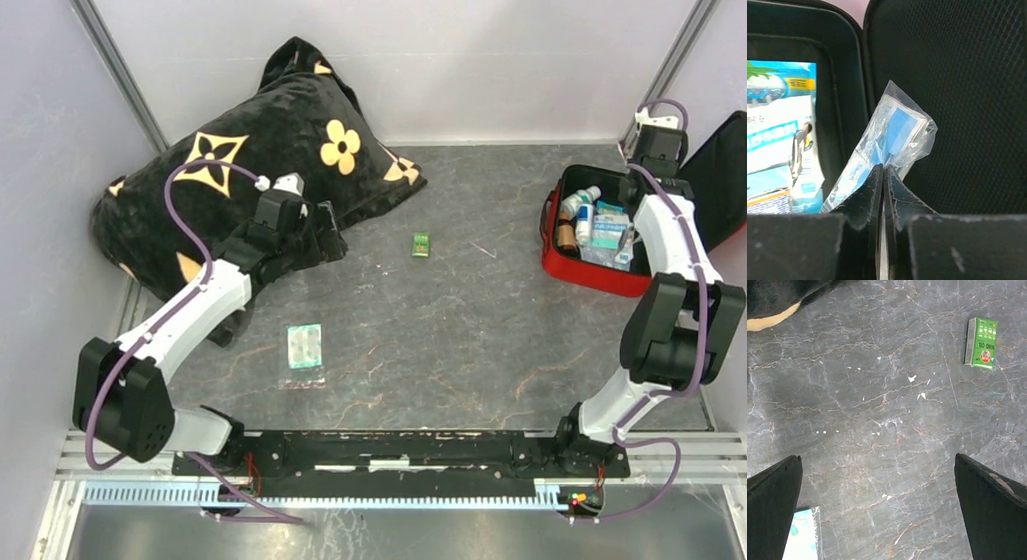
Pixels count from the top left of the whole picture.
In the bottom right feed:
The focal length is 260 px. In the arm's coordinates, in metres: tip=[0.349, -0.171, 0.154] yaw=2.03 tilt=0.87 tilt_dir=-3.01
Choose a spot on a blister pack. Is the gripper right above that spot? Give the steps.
Blister pack: at (801, 542)
Spot straight below the gripper: (830, 436)
Offset right in the image: about -0.034 m
Offset up in the image: about -0.112 m
Image right, in the arm's axes = (cos(yaw), sin(yaw)) = (cos(2.03), sin(2.03)) = (-0.443, 0.896)
Image up, in the arm's axes = (-sin(yaw), cos(yaw)) = (-0.896, -0.443)
Move = offset right * image right + offset up * image up = -0.034 * (-0.443, 0.896) + (-0.112) * (-0.896, -0.443) = (0.115, 0.019) m
Goal = tip + move = (0.349, -0.171) + (0.115, 0.019) = (0.464, -0.152) m
Distance to move = sqrt(0.115^2 + 0.019^2) = 0.117 m
Lined up (within 0.02 m)? 0.117 >= 0.02, so no
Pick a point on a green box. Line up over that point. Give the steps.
Green box: at (981, 343)
Spot straight below the gripper: (830, 436)
Offset right in the image: about 0.180 m
Offset up in the image: about 0.107 m
Image right, in the arm's axes = (cos(yaw), sin(yaw)) = (cos(2.03), sin(2.03)) = (-0.443, 0.896)
Image up, in the arm's axes = (-sin(yaw), cos(yaw)) = (-0.896, -0.443)
Move = offset right * image right + offset up * image up = 0.180 * (-0.443, 0.896) + 0.107 * (-0.896, -0.443) = (-0.176, 0.114) m
Goal = tip + move = (0.349, -0.171) + (-0.176, 0.114) = (0.173, -0.057) m
Distance to move = sqrt((-0.176)^2 + 0.114^2) = 0.210 m
Already lined up (within 0.02 m)? 0.210 >= 0.02, so no
